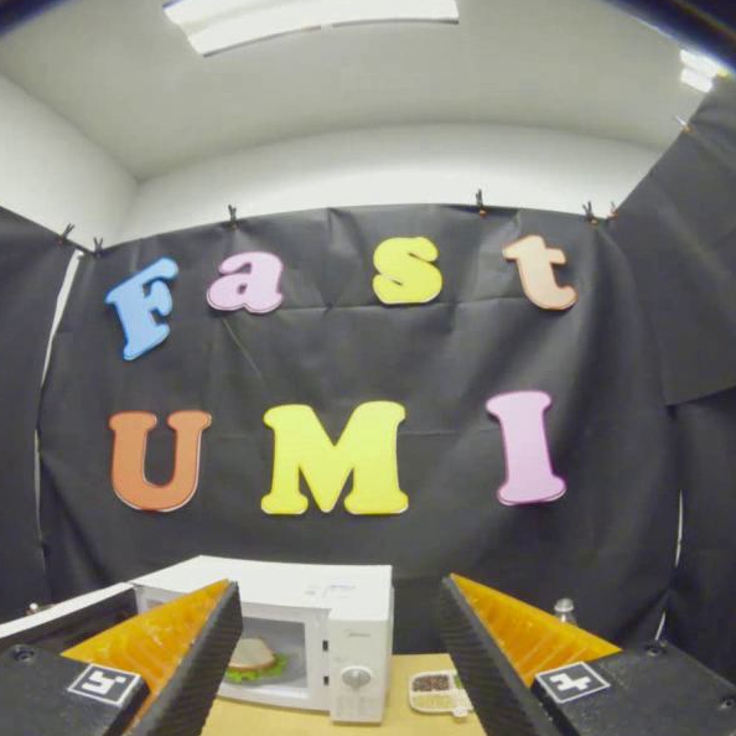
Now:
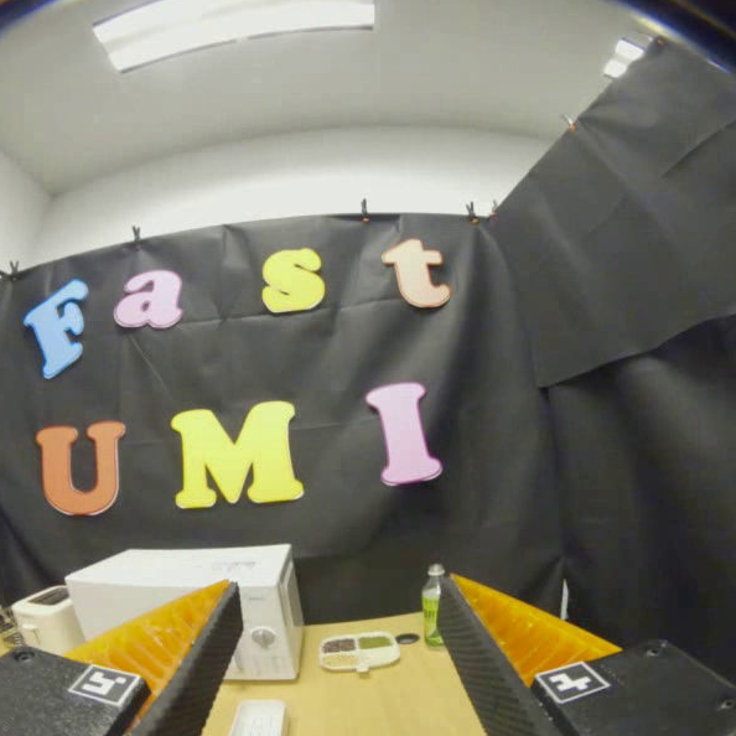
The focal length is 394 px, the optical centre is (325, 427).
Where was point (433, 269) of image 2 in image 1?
[557, 268]
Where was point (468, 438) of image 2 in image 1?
[593, 456]
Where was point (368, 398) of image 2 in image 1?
[488, 405]
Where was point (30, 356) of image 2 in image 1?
[110, 335]
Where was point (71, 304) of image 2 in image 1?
[158, 282]
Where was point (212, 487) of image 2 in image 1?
[304, 492]
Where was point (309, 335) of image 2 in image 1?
[424, 331]
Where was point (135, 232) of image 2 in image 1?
[231, 211]
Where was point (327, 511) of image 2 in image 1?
[433, 528]
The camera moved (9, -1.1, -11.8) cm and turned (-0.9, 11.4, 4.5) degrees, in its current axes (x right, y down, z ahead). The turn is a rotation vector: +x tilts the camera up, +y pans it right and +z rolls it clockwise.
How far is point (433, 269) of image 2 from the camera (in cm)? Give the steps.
In image 1: (557, 268)
Lens distortion: too large to triangulate
Depth by eye: about 114.0 cm
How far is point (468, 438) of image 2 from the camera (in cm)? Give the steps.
In image 1: (593, 456)
Lens distortion: too large to triangulate
Depth by eye: about 104.6 cm
